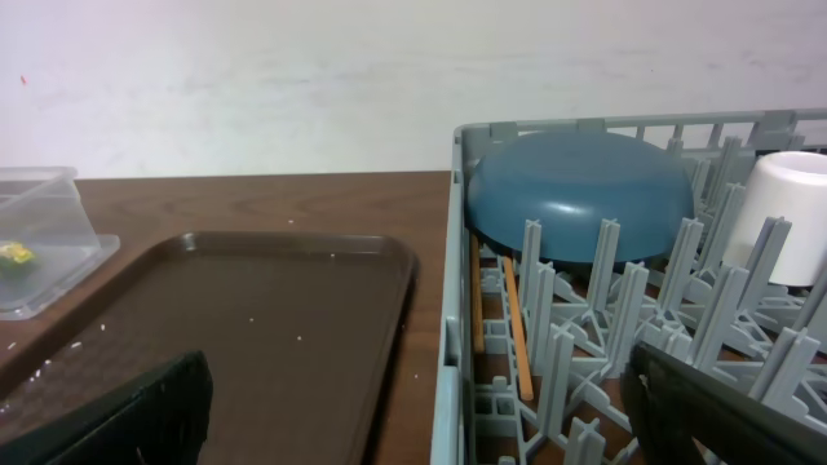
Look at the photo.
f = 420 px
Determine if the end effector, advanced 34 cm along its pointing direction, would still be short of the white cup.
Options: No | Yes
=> No
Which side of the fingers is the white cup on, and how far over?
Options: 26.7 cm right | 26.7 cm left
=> 26.7 cm right
